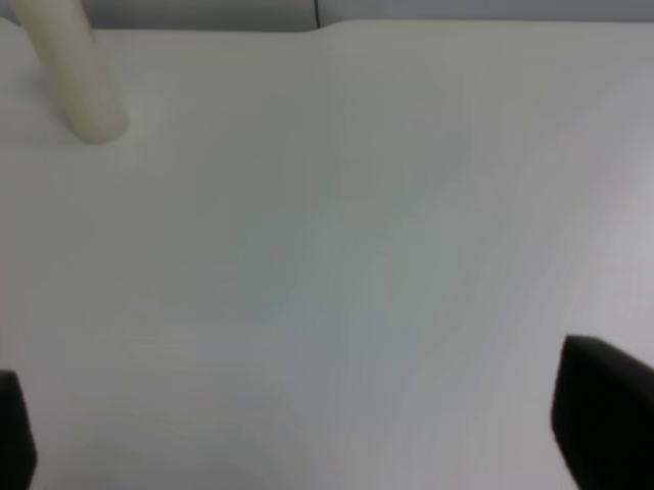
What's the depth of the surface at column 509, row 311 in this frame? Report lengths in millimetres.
about 365 mm
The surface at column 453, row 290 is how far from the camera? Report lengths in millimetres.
about 376 mm
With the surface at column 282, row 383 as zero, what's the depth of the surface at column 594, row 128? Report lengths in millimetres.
about 116 mm
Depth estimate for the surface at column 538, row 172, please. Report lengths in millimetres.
about 433 mm
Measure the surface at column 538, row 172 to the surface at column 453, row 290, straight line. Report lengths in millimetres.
about 119 mm
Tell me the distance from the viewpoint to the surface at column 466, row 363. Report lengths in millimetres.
about 345 mm
